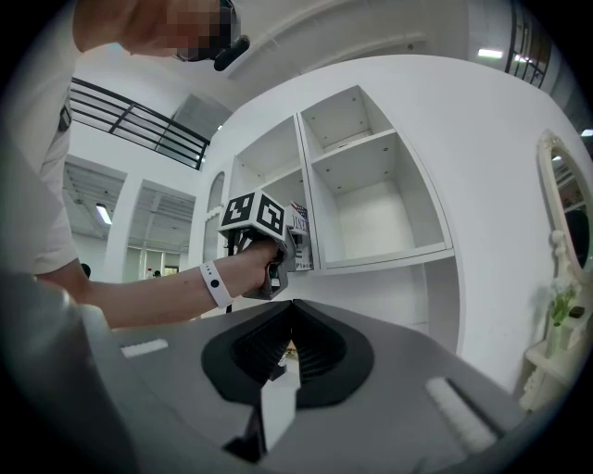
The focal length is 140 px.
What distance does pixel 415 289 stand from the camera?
360 millimetres

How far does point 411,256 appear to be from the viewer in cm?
21.9

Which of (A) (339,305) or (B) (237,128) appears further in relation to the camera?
(B) (237,128)

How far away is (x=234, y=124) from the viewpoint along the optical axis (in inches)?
60.49

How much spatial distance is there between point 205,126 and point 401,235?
3.809 metres

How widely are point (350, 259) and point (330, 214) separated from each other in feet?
0.617

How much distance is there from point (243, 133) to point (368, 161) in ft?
4.704

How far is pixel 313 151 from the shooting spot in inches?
17.84

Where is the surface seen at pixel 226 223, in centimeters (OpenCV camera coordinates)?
(-9.4, -1.4, 18.4)

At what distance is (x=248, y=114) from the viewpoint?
4.481ft

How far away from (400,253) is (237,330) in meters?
0.291

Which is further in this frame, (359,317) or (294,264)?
(294,264)

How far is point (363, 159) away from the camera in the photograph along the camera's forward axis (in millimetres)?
372

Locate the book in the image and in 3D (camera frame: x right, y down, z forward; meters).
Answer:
(299, 235), at (0.011, 0.004, 0.278)

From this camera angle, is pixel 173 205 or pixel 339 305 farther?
pixel 173 205

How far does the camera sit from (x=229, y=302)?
6.03 inches

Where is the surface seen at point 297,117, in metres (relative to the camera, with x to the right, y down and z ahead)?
(0.014, -0.468, 0.468)

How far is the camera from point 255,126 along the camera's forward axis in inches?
44.75
